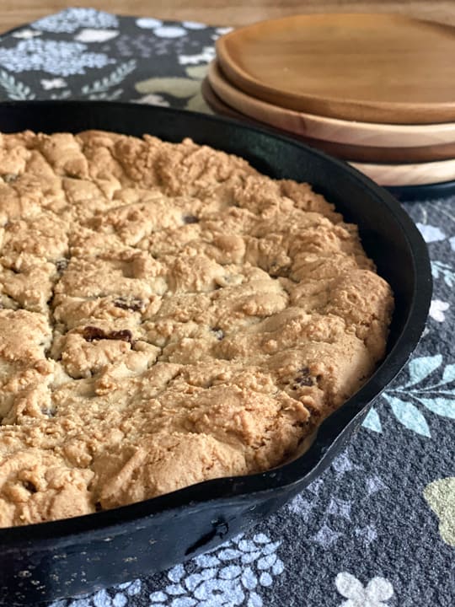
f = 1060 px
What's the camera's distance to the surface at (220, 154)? 0.587 m
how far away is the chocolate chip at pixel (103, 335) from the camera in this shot 0.469 m
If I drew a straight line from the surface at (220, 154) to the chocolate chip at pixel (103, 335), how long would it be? 0.160 m
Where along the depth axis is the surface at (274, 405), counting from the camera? 0.433 m
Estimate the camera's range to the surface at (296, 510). 0.457 m
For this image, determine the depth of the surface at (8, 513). 0.392 m
